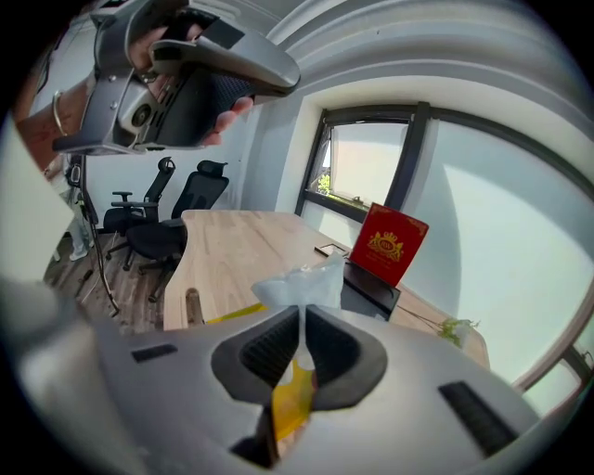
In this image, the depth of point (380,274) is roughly 38 centimetres.
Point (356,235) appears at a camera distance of 108 centimetres.
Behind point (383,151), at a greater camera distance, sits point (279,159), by 29 centimetres.
